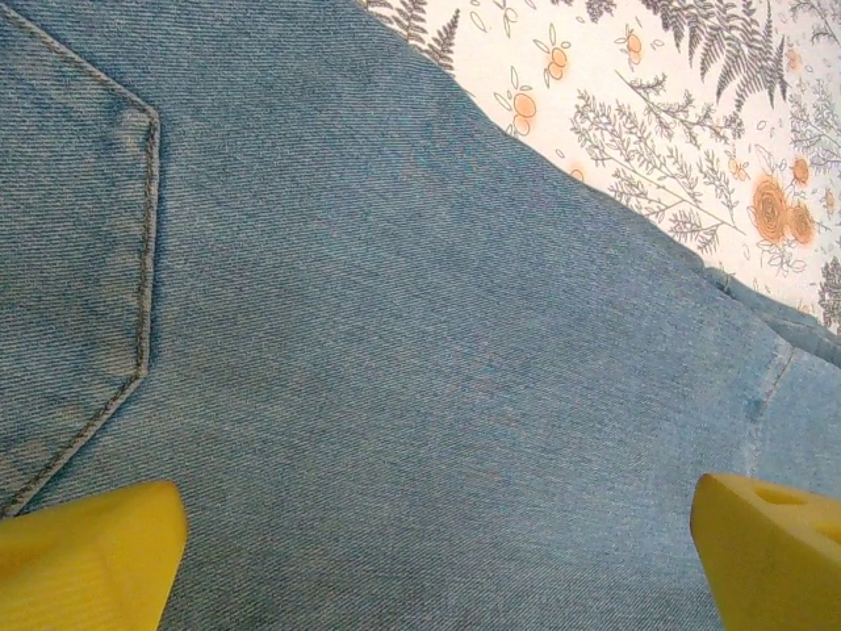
Does the TCP fall short of the stitched back pocket near 79,263 after 11 centimetres along its heading?
no
Measure how far the stitched back pocket near 79,263 sits above or below the gripper's centerline in the wrist view. Round it. Say it as you would aloud.
three centimetres up
Tell me the sideways distance I'd have to cover to line up with the stitched back pocket near 79,263. Round it. Say it as you would aloud.
nine centimetres left
